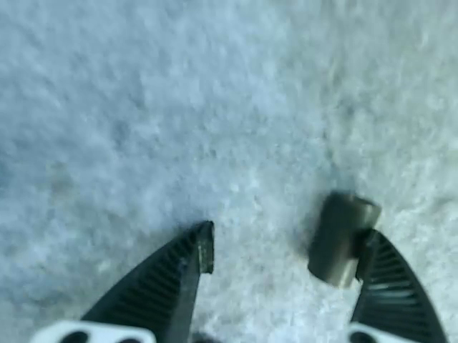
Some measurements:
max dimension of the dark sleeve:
35 millimeters.
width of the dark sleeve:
18 millimeters.
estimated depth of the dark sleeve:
121 millimeters.
